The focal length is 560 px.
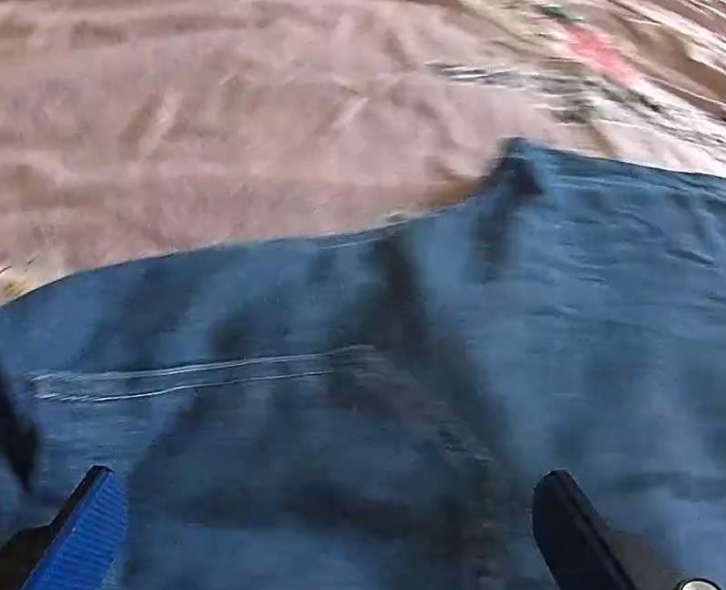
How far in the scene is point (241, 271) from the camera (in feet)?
0.534

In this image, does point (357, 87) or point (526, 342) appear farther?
point (357, 87)

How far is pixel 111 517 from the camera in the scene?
9.3 centimetres

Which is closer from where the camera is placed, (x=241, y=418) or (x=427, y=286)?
(x=241, y=418)

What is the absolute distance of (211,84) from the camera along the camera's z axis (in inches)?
10.09

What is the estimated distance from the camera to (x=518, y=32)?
1.161ft

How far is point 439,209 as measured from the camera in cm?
22.6

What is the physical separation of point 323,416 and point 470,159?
155mm

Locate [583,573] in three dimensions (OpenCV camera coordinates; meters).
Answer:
(0.038, 0.046, 0.081)

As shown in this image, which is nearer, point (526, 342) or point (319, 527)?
point (319, 527)

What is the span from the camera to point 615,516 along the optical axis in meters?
0.145

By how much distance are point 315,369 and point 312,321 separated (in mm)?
15

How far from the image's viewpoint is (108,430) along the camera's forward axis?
11.9 centimetres

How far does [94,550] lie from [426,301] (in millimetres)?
120

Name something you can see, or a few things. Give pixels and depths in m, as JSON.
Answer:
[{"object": "pink strawberry-print cover", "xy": [151, 90], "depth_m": 0.248}]

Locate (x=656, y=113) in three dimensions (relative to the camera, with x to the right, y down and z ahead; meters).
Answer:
(0.201, -0.125, 0.331)

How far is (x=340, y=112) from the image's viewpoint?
0.842 feet

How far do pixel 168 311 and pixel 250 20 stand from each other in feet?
0.744
